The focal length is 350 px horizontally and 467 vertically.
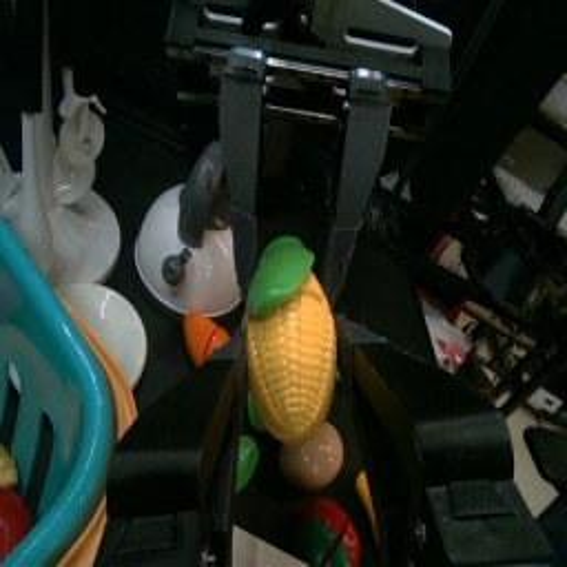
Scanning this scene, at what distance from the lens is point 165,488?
6.9 centimetres

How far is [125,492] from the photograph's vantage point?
69 millimetres

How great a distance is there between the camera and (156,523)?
69mm

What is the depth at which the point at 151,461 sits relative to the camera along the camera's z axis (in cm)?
7.0

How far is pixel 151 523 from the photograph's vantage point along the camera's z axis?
6.9 centimetres

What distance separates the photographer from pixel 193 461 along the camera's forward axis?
7.0cm

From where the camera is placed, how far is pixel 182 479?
6.9cm
